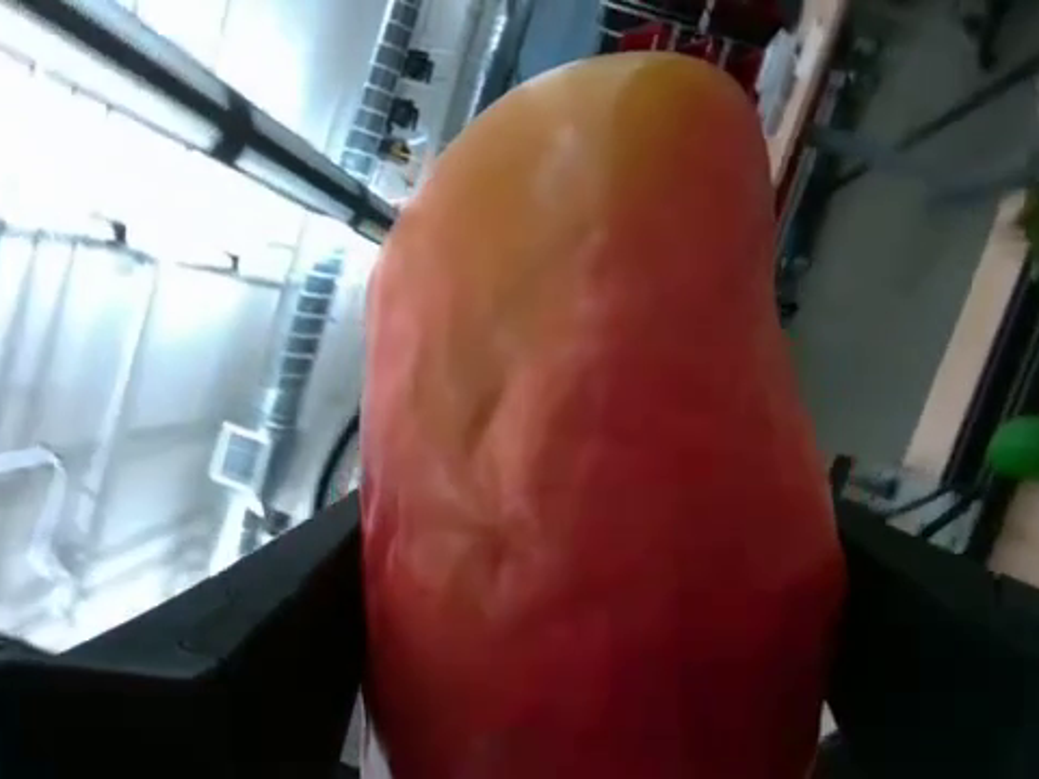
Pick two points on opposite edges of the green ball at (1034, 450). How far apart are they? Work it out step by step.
Real size ≈ 4.7 cm
Edge pixels: (1034, 418), (1034, 481)
Size in pixels = 481 - 418 = 63 px
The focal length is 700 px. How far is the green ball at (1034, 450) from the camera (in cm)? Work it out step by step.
Distance from the camera = focal length * real size / size in pixels = 700 * 4.7 / 63 = 52.2 cm
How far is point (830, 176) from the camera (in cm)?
414.7
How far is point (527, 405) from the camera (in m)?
0.073
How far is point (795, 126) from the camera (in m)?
2.254
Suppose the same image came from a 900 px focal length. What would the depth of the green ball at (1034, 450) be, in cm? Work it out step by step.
Distance from the camera = focal length * real size / size in pixels = 900 * 4.7 / 63 = 67.1 cm
